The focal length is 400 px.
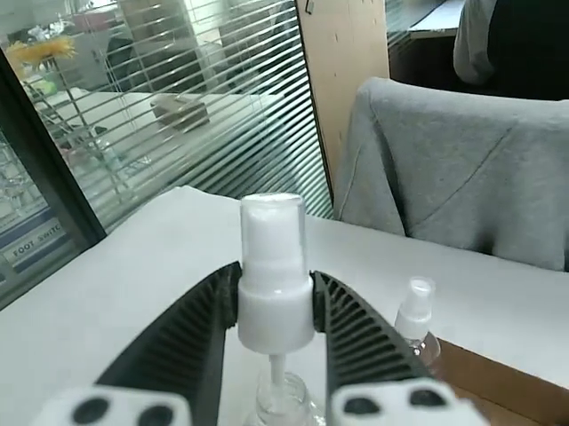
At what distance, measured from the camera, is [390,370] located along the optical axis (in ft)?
0.28

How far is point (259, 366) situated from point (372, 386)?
1.180 feet

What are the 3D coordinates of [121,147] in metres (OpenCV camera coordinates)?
(-0.322, -0.124, 0.761)

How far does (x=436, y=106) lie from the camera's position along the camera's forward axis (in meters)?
0.41

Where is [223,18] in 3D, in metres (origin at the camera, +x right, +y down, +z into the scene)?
(-0.146, -0.419, 0.862)

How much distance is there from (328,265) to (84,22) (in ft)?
1.81

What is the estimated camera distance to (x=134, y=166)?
2.591ft

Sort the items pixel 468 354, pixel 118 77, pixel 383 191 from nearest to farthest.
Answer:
1. pixel 468 354
2. pixel 383 191
3. pixel 118 77

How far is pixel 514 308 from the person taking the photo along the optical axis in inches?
16.02

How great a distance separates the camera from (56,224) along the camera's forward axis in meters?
0.68

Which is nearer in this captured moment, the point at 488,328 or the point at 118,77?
the point at 488,328

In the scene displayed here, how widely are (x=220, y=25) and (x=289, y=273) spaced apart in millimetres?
865

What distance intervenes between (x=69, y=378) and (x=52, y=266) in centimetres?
29.7

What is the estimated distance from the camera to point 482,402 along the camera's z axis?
0.34m

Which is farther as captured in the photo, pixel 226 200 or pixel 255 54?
pixel 255 54

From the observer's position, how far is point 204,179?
0.93m

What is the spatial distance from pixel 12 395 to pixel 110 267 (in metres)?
0.20

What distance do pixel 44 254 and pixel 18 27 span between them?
35.3cm

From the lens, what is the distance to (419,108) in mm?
419

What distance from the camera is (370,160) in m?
0.50

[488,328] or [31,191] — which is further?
[31,191]

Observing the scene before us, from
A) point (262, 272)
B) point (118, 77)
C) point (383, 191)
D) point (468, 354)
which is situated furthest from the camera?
point (118, 77)

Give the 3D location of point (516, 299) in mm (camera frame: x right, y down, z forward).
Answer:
(231, 89, 414)
